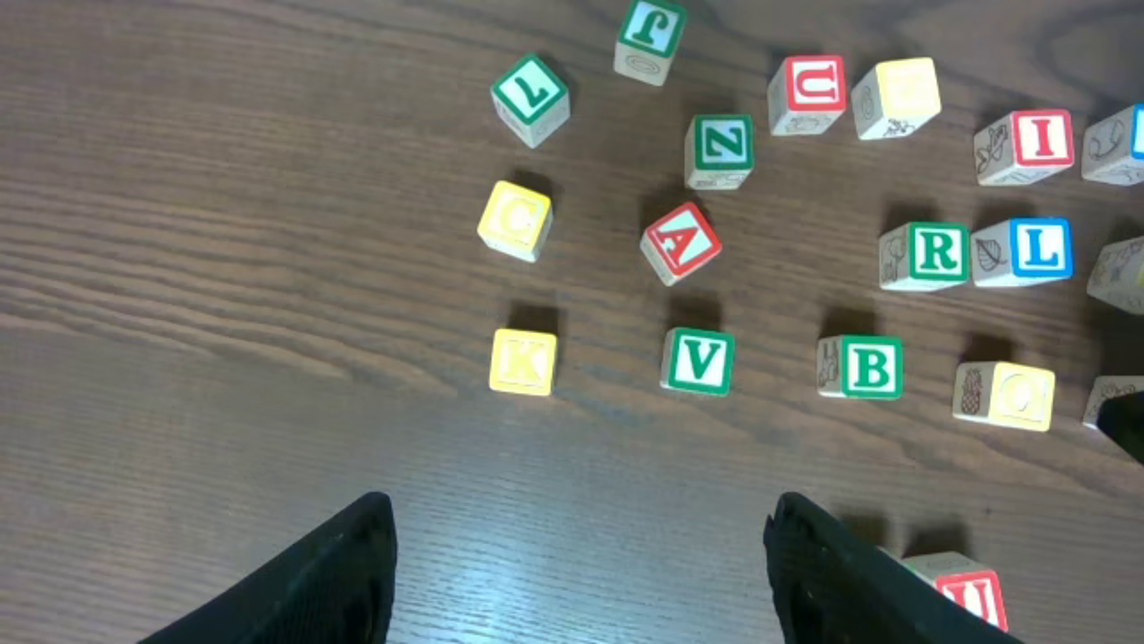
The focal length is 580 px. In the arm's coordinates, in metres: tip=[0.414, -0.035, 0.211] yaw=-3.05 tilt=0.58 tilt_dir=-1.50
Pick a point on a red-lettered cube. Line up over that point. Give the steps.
Red-lettered cube: at (681, 244)
Going straight down, the gripper lands at: (569, 436)
Error right in the picture: about 0.054 m
Error up in the picture: about 0.096 m
Picture right, in the arm's axes = (cos(yaw), sin(yaw)) = (cos(-3.05), sin(-3.05)) = (-0.996, -0.091)
Picture up, in the arm's axes = (-sin(yaw), cos(yaw)) = (0.091, -0.996)
Move = error right * picture right + error up * picture up = 0.054 * (-0.996, -0.091) + 0.096 * (0.091, -0.996) = (-0.045, -0.101) m
Goal = tip + move = (0.414, -0.035) + (-0.045, -0.101) = (0.369, -0.136) m
Distance to move = sqrt((-0.045)^2 + (-0.101)^2) = 0.111 m
Lined up before moving (within 0.02 m)? 0.111 >= 0.02, so no
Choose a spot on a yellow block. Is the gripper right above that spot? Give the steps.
Yellow block: at (522, 369)
Going straight down, the gripper lands at: (569, 436)
Error right in the picture: about -0.024 m
Error up in the picture: about 0.034 m
Picture right, in the arm's axes = (cos(yaw), sin(yaw)) = (cos(-3.05), sin(-3.05)) = (-0.996, -0.091)
Picture up, in the arm's axes = (-sin(yaw), cos(yaw)) = (0.091, -0.996)
Move = error right * picture right + error up * picture up = -0.024 * (-0.996, -0.091) + 0.034 * (0.091, -0.996) = (0.027, -0.032) m
Goal = tip + move = (0.414, -0.035) + (0.027, -0.032) = (0.441, -0.067) m
Distance to move = sqrt(0.027^2 + (-0.032)^2) = 0.042 m
Lined up (within 0.02 m)? 0.042 >= 0.02, so no
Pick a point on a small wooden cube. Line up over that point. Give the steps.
Small wooden cube: at (896, 97)
Going straight down, the gripper lands at: (569, 436)
Error right in the picture: about 0.166 m
Error up in the picture: about 0.174 m
Picture right, in the arm's axes = (cos(yaw), sin(yaw)) = (cos(-3.05), sin(-3.05)) = (-0.996, -0.091)
Picture up, in the arm's axes = (-sin(yaw), cos(yaw)) = (0.091, -0.996)
Move = error right * picture right + error up * picture up = 0.166 * (-0.996, -0.091) + 0.174 * (0.091, -0.996) = (-0.150, -0.188) m
Goal = tip + move = (0.414, -0.035) + (-0.150, -0.188) = (0.264, -0.223) m
Distance to move = sqrt((-0.150)^2 + (-0.188)^2) = 0.241 m
Lined up before moving (within 0.02 m)? 0.241 >= 0.02, so no
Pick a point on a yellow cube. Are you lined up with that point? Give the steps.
Yellow cube: at (513, 226)
Going straight down, the gripper lands at: (569, 436)
Error right in the picture: about -0.029 m
Error up in the picture: about 0.106 m
Picture right, in the arm's axes = (cos(yaw), sin(yaw)) = (cos(-3.05), sin(-3.05)) = (-0.996, -0.091)
Picture up, in the arm's axes = (-sin(yaw), cos(yaw)) = (0.091, -0.996)
Move = error right * picture right + error up * picture up = -0.029 * (-0.996, -0.091) + 0.106 * (0.091, -0.996) = (0.039, -0.103) m
Goal = tip + move = (0.414, -0.035) + (0.039, -0.103) = (0.453, -0.138) m
Distance to move = sqrt(0.039^2 + (-0.103)^2) = 0.110 m
Lined up (within 0.02 m)? 0.110 >= 0.02, so no
